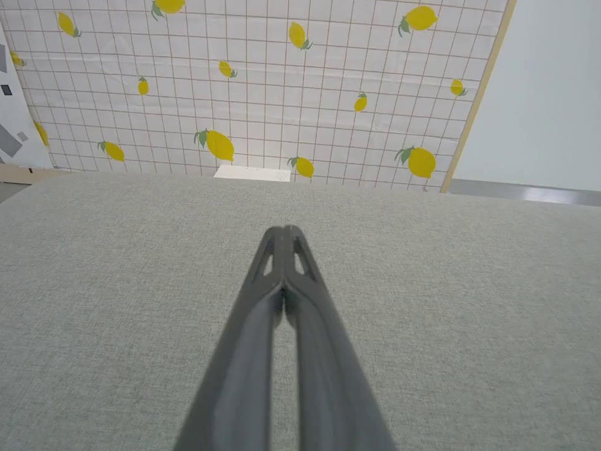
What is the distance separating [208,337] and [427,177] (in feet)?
2.938

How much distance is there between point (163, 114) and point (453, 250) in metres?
0.841

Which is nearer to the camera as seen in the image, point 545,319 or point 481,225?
point 545,319

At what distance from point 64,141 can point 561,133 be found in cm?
163.6

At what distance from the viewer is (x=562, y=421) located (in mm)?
189

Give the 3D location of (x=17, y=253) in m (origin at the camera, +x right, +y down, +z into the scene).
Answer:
(-0.265, 0.027, 0.260)

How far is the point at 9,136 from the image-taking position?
88.8 centimetres

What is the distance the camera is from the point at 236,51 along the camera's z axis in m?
0.759

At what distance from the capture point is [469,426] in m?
0.182

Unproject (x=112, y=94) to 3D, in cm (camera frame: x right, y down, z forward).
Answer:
(-53.8, -37.7, 81.6)

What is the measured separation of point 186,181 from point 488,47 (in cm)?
79.2

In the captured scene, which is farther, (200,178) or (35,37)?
(35,37)

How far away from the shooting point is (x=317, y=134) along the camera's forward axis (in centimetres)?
88.8

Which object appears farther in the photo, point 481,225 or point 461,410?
point 481,225

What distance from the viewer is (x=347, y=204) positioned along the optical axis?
0.380 m

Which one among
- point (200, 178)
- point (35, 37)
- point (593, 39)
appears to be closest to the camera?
point (200, 178)

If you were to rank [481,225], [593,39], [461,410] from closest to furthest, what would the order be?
[461,410]
[481,225]
[593,39]

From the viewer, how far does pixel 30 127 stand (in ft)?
2.852

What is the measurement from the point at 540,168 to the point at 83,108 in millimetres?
1532

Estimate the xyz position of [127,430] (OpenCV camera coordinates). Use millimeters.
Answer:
(-95, 113, 160)

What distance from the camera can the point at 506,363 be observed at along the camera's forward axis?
0.217 meters

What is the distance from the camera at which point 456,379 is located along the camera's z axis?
0.205 metres

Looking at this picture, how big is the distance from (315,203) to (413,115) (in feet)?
2.040
